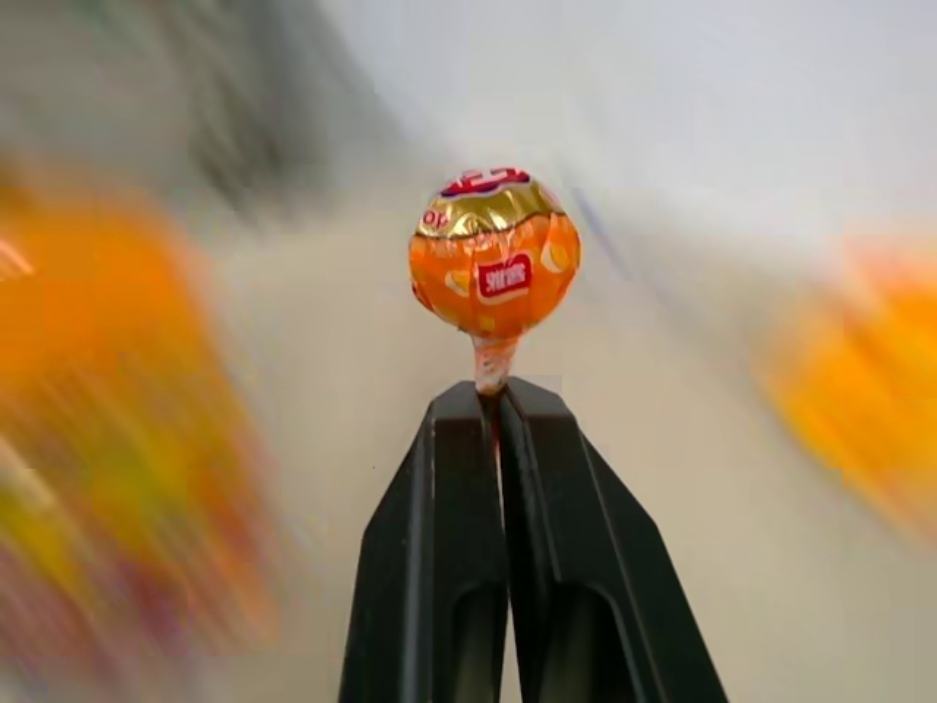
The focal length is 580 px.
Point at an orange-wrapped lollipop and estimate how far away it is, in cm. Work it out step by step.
Pixel: (494, 257)
Edge pixels: (447, 321), (540, 185)
Size in pixels = √((540 - 447)² + (321 - 185)²) = 165 px
Physical size ≈ 2.6 cm
Distance from the camera = focal length · physical size / size in pixels = 580 · 2.6 / 165 = 9.1 cm
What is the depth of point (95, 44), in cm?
80.2
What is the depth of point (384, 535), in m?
0.064
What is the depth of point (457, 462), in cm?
7.0
